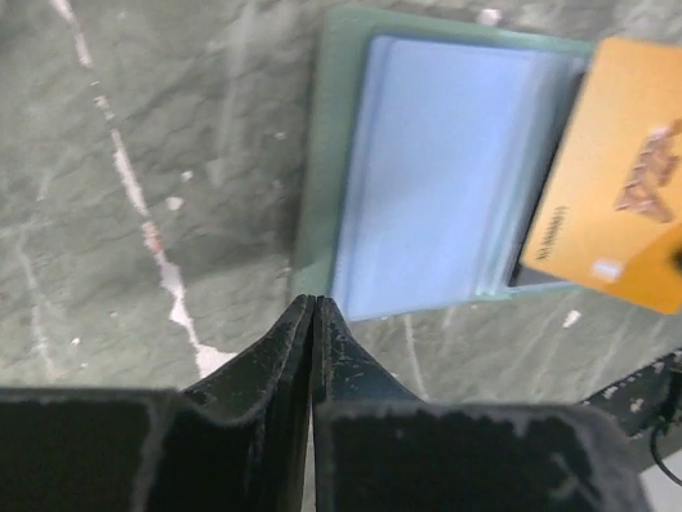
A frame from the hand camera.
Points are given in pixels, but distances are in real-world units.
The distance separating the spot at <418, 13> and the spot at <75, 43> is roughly 9 centimetres.
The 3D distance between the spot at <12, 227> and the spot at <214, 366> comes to 8 centimetres.
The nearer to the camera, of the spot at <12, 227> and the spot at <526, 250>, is the spot at <12, 227>.
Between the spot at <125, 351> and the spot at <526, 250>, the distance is 14 centimetres.
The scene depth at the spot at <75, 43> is 12 centimetres.
